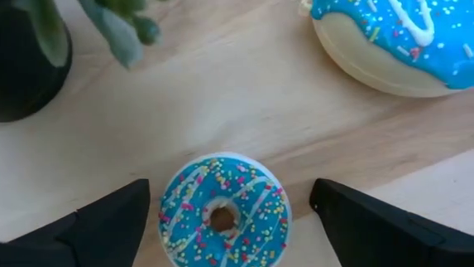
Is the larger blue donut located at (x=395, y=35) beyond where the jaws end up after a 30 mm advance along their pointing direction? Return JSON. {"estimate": false}
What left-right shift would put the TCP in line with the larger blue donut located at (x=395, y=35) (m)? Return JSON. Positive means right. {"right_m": 0.062}
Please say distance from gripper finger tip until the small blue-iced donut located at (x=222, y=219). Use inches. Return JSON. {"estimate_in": 0.5}
